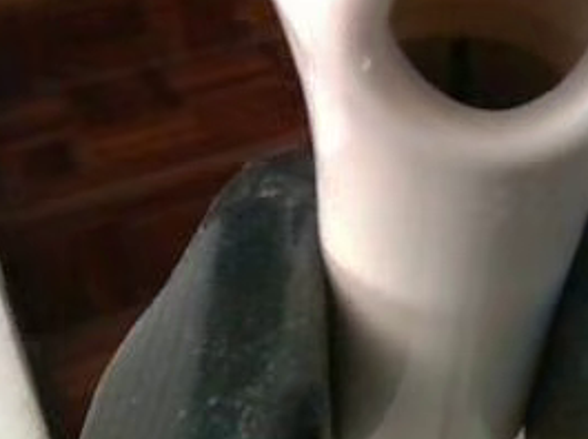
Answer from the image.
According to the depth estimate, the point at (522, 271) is 6.7 centimeters from the camera.
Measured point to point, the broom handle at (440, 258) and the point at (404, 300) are 0.6 centimeters apart.
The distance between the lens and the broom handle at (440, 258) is 6.5 centimeters.
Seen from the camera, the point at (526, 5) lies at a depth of 6.5 centimeters.
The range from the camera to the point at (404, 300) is 7.0 centimeters.
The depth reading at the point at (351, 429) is 8.5 centimeters.
